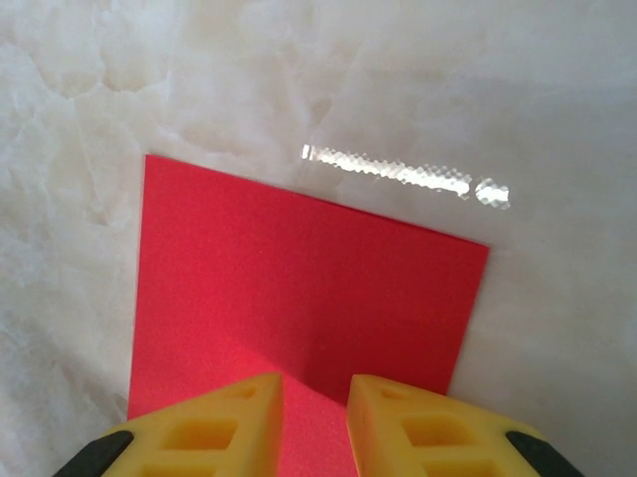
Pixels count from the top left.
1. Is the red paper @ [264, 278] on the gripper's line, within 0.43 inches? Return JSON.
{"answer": false}
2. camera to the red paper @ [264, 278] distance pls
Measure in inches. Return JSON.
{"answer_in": 3.9}
